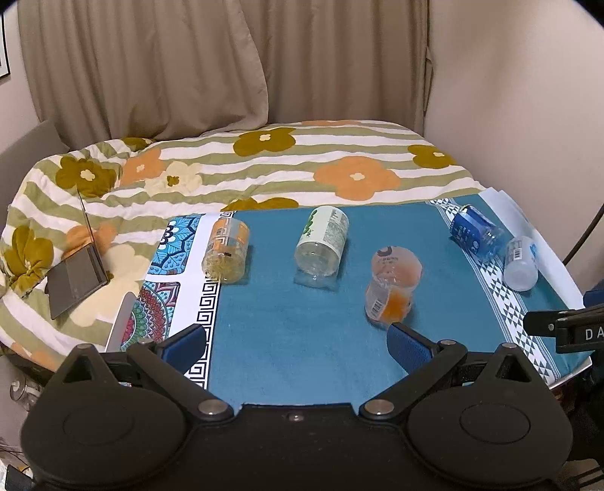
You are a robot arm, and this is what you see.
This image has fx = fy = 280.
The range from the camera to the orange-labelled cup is 27.9 cm.
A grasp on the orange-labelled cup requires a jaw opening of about 4.8 cm.
